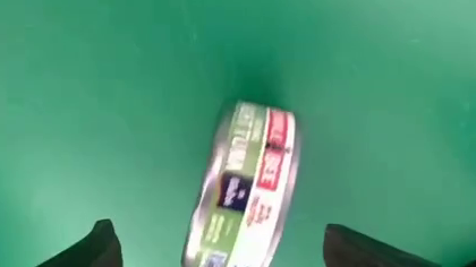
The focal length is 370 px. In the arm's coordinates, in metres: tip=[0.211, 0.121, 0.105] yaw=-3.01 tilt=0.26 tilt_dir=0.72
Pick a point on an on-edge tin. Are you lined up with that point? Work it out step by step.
On-edge tin: pixel (247, 190)
Where the gripper would land: (239, 181)
Error right in the image ≈ 0.003 m
Error up in the image ≈ -0.003 m
Image right, in the arm's axes = (cos(yaw), sin(yaw)) = (cos(-3.01), sin(-3.01)) = (-0.991, -0.131)
Image up, in the arm's axes = (-sin(yaw), cos(yaw)) = (0.131, -0.991)
Move = error right * image right + error up * image up = 0.003 * (-0.991, -0.131) + (-0.003) * (0.131, -0.991) = (-0.003, 0.003) m
Goal = tip + move = (0.211, 0.121) + (-0.003, 0.003) = (0.208, 0.124) m
Length of the move = sqrt((-0.003)^2 + 0.003^2) = 0.004 m
Lined up (within 0.02 m)? 0.004 < 0.02, so yes
